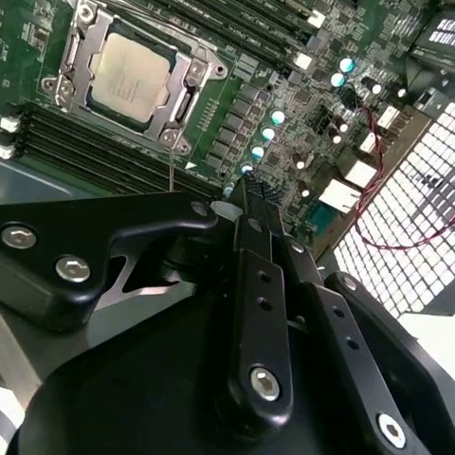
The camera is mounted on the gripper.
To pick up the cpu seen at 133,77, how wide is it across? 0.047 m
Where along the depth axis is the cpu seen at 133,77, counting from the camera? 0.226 m
